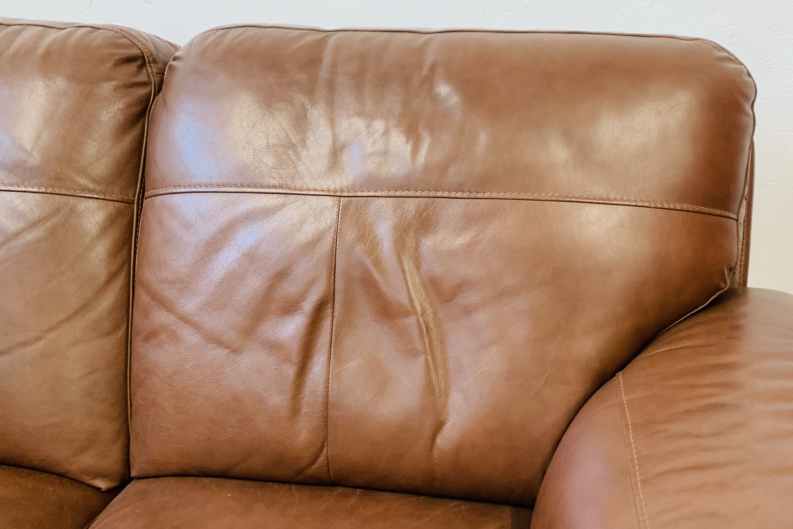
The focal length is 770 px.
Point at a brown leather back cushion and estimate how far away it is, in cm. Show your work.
Pixel: (420, 247)
Edge pixels: (136, 340), (748, 135)
Size in the image = sqrt((748 - 136)^2 + (340 - 135)^2) = 645 px
True size: about 71.0 cm
Distance from the camera = focal length * true size / size in the image = 770 * 71.0 / 645 = 84.8 cm
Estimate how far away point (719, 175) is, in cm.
82.8
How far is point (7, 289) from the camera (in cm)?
88.1
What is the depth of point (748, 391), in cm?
72.0
